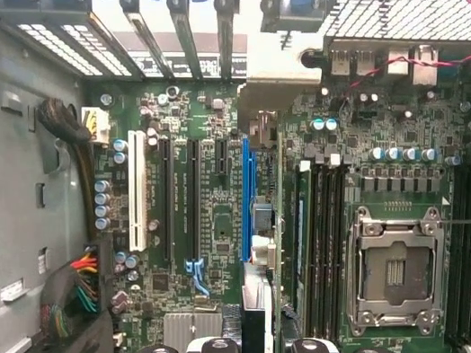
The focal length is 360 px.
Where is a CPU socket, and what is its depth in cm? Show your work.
Location: (395, 254)
Edge pixels: (394, 326), (395, 220)
Size in the image = sqrt((395 - 394)**2 + (326 - 220)**2) = 106 px
True size ~ 8.4 cm
Distance from the camera = focal length * true size / size in the image = 360 * 8.4 / 106 = 28.5 cm
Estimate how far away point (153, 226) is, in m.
0.256
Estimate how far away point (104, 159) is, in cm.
26.2
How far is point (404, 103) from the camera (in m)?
0.267
